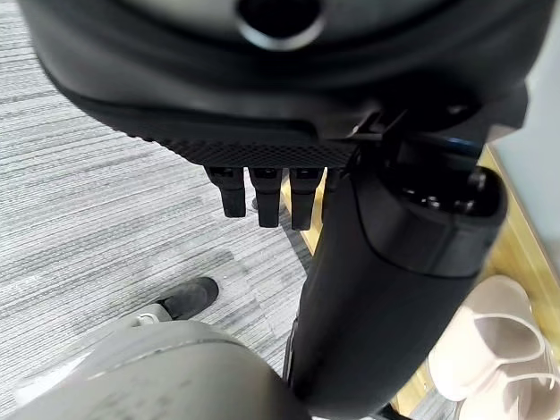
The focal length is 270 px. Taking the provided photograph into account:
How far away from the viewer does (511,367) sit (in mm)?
318

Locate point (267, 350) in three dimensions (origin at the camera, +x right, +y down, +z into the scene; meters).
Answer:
(-0.027, 0.297, 0.564)

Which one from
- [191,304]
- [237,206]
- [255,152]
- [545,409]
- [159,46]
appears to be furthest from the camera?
[191,304]

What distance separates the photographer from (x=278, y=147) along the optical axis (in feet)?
0.26

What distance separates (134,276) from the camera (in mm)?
522

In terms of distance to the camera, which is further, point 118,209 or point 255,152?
point 118,209

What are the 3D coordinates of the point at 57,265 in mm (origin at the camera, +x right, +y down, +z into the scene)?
(-392, 99, 496)

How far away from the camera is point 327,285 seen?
6.0 centimetres

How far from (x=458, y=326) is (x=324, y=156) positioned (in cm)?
35.1

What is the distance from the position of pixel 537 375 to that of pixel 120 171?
2.442ft

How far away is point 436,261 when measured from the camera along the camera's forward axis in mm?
47

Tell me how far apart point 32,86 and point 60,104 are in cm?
5.6

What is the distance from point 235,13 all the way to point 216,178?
9.9cm

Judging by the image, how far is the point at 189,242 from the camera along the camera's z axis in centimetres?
56.5

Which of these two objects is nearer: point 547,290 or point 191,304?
point 547,290

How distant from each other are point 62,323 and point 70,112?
0.39 meters

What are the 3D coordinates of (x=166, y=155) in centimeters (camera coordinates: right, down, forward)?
(-23.9, -11.4, 59.2)

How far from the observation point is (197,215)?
583 millimetres

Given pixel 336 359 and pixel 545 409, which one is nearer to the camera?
pixel 336 359

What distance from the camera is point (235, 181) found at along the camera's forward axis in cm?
14.4

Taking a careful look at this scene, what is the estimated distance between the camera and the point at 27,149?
51.8 centimetres

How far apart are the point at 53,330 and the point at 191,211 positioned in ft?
1.00

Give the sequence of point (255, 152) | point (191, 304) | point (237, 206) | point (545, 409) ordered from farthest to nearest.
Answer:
point (191, 304) > point (545, 409) > point (237, 206) > point (255, 152)
